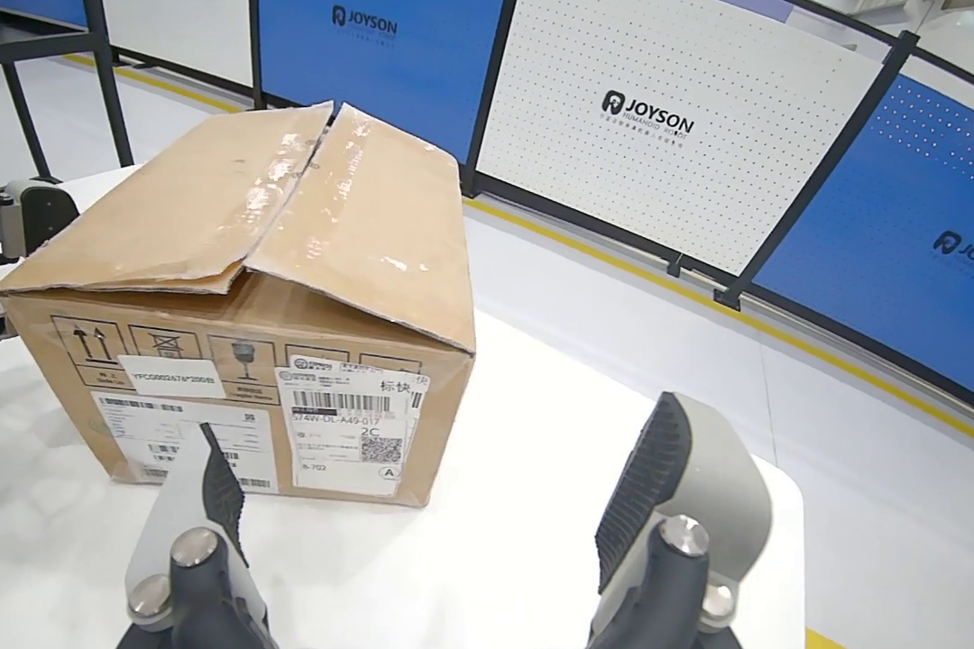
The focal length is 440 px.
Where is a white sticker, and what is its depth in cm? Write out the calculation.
Location: (155, 375)
Endpoints: (127, 374), (220, 380)
Span in pixels = √((220 - 127)² + (380 - 374)²) = 93 px
Physical span ≈ 5.2 cm
Distance from the camera = focal length × physical span / span in pixels = 440 × 5.2 / 93 = 24.6 cm
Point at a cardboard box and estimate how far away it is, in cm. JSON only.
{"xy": [251, 312], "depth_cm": 22.7}
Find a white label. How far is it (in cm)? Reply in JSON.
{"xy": [147, 428], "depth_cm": 27.6}
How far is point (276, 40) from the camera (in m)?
2.37
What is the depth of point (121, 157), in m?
0.80
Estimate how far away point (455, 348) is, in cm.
23.8
